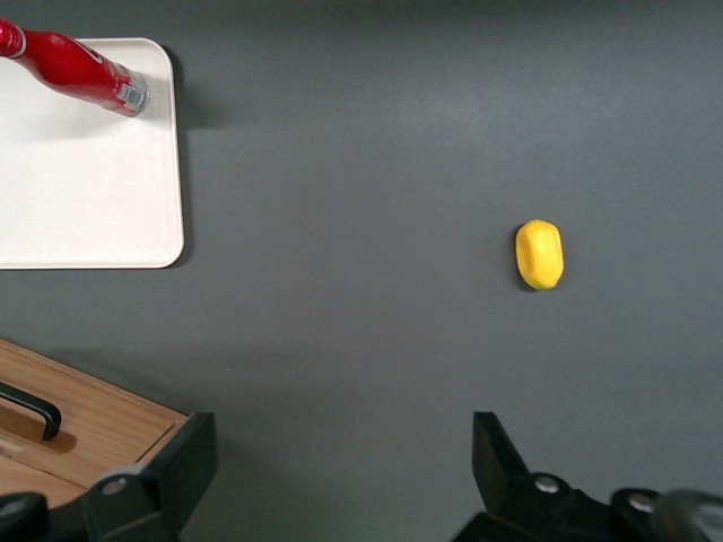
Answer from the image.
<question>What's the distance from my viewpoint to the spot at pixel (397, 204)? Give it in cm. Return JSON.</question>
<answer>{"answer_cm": 52.8}</answer>
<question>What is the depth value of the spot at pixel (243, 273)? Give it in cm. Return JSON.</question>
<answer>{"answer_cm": 53.9}</answer>
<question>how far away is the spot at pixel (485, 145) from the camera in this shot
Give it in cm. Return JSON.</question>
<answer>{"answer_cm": 52.0}</answer>
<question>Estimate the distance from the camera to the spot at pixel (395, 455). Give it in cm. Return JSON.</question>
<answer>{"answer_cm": 56.7}</answer>
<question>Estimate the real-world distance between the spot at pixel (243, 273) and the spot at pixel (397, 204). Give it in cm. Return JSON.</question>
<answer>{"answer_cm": 20.7}</answer>
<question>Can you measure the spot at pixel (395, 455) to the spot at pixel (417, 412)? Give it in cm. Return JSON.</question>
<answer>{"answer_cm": 6.5}</answer>
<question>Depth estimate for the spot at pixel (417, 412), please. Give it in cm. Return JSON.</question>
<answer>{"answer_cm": 56.0}</answer>
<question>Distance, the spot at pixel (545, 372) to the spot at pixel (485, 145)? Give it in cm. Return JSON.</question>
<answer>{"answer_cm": 29.4}</answer>
